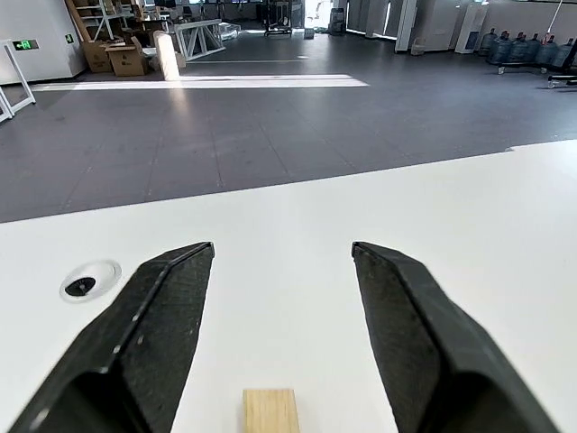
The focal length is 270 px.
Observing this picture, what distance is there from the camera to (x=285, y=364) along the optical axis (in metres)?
0.228

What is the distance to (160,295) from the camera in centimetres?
6.5

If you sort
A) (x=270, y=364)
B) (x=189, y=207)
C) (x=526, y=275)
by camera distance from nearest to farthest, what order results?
(x=270, y=364) → (x=526, y=275) → (x=189, y=207)

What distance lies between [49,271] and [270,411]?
0.301 metres

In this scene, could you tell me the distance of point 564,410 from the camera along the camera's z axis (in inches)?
7.72

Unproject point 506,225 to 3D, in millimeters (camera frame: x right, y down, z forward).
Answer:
(290, -10, 359)

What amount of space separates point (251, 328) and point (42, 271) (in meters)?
0.254

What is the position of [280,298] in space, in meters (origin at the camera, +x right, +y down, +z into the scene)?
(-0.004, 0.066, 0.279)

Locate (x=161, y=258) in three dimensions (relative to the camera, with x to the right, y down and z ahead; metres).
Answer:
(-0.034, 0.007, 0.077)

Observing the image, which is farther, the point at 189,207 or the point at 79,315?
the point at 189,207

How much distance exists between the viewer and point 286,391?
187 millimetres

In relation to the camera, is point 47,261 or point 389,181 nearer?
point 47,261

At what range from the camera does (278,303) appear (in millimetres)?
274

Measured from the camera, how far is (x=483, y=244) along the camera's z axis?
0.334 meters

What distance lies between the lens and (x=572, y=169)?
477mm

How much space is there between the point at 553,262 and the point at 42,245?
0.611 metres

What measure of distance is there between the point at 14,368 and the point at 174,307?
27.0 centimetres

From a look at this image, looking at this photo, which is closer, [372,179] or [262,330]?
[262,330]

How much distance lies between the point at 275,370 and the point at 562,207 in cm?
46.4

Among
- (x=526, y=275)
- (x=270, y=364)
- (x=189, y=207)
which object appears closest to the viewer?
(x=270, y=364)

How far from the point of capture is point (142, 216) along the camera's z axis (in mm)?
390

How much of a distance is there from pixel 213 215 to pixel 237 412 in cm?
25.6

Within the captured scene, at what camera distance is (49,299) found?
28.1 cm
